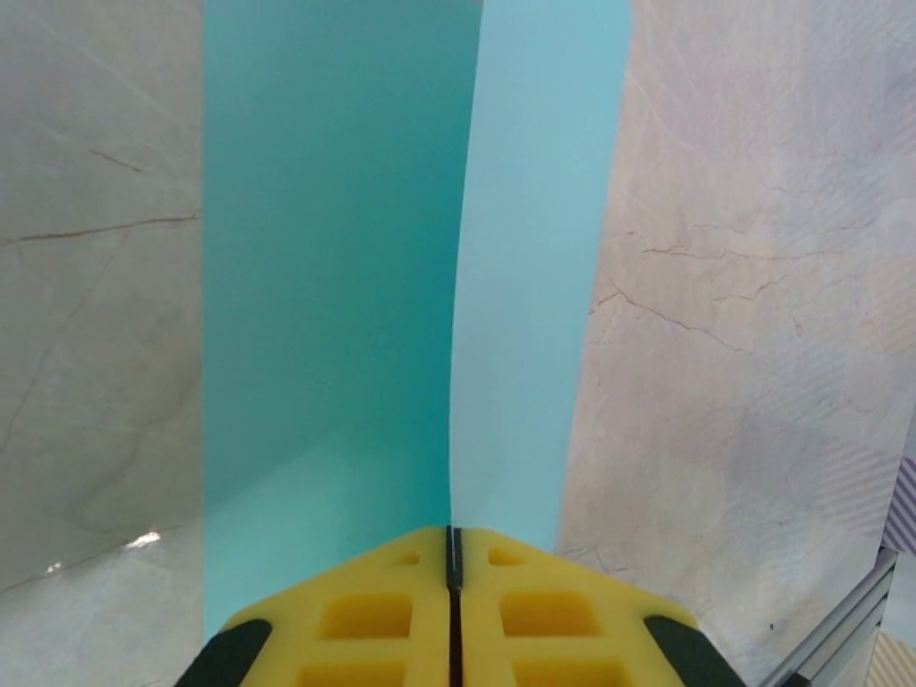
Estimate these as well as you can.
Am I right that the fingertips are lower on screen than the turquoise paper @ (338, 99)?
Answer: Yes.
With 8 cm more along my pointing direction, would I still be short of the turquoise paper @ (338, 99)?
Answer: No.
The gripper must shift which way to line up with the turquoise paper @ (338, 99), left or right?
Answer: Left.
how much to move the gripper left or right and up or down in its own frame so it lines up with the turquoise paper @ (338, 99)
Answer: Left by 2.1 cm, up by 6.8 cm.
